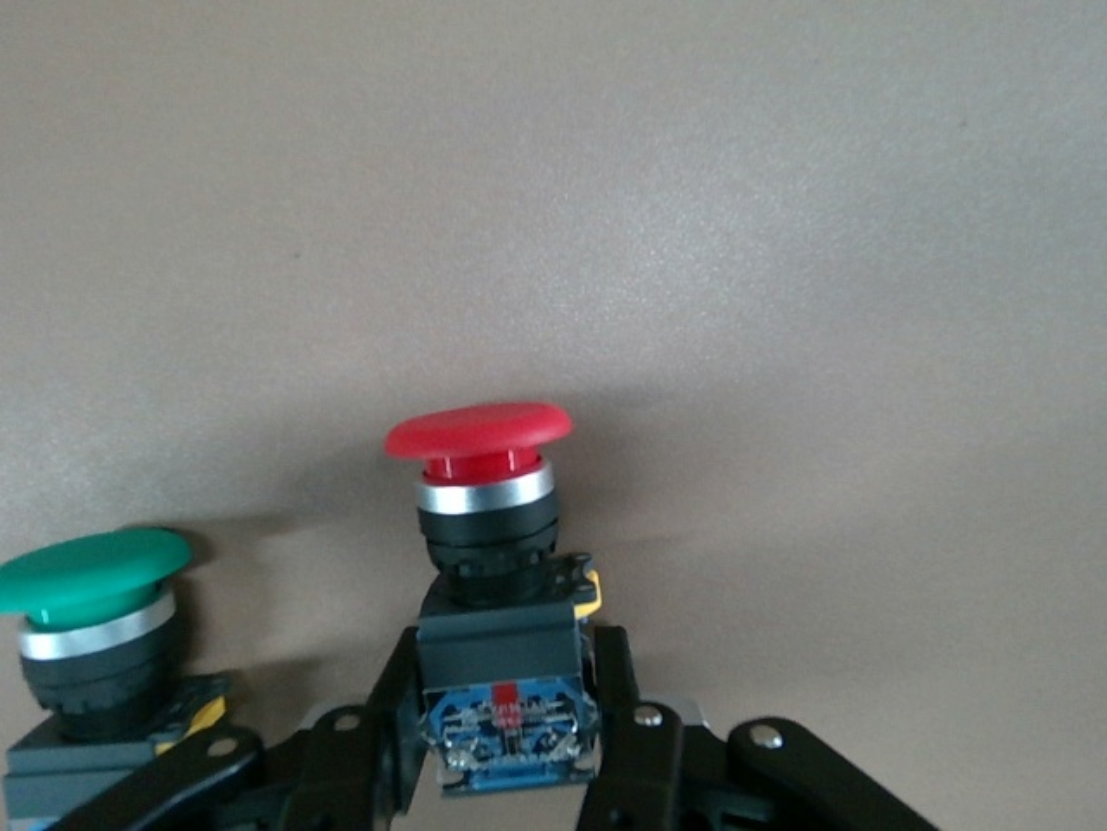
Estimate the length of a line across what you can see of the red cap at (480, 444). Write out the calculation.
Physical size: about 3.6 cm
Opposite edges: (402, 458), (569, 430)
Size in the image = sqrt((569 - 402)^2 + (458 - 430)^2) = 169 px
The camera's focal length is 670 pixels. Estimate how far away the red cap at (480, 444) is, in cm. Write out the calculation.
Depth = focal length * physical size / size in the image = 670 * 3.6 / 169 = 14.3 cm
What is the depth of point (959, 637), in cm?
16.5
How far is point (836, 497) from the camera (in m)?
0.162
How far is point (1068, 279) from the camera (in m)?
0.158
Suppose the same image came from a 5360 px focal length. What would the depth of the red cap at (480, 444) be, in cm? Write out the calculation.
Depth = focal length * physical size / size in the image = 5360 * 3.6 / 169 = 114.2 cm
